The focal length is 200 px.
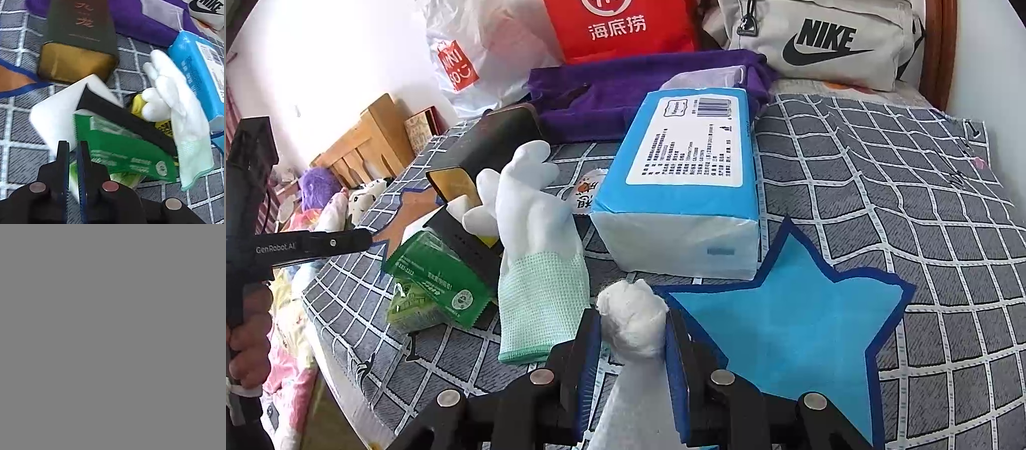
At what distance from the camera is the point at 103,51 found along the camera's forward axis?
0.632 feet

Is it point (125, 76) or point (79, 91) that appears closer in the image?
point (79, 91)

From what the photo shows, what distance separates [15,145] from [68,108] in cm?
6.1

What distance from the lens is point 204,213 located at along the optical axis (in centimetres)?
23.5

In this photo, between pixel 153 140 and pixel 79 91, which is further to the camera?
pixel 153 140

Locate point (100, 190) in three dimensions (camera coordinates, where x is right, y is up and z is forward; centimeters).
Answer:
(-0.4, -3.2, 8.0)

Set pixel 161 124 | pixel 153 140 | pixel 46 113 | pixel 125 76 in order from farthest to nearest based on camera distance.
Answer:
pixel 125 76, pixel 161 124, pixel 153 140, pixel 46 113

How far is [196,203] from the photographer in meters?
0.237

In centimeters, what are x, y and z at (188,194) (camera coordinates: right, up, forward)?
(10.3, -10.7, 23.7)

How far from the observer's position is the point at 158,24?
0.391 metres

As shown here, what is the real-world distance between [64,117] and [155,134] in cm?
10.1

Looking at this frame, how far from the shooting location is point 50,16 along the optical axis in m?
0.191

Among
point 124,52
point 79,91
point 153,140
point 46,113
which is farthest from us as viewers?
point 124,52

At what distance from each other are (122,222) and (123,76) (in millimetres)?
232

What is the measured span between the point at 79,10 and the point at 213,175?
0.290 m

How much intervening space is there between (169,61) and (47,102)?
5.82 inches

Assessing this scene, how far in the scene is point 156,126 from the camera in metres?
0.227

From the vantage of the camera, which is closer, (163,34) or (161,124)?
(161,124)

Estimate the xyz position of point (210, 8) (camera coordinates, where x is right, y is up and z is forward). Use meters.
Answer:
(0.305, 0.288, 0.493)

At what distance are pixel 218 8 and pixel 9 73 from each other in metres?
0.595

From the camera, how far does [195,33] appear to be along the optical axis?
0.401m

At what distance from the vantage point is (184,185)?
228 millimetres

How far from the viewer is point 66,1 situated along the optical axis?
0.209m
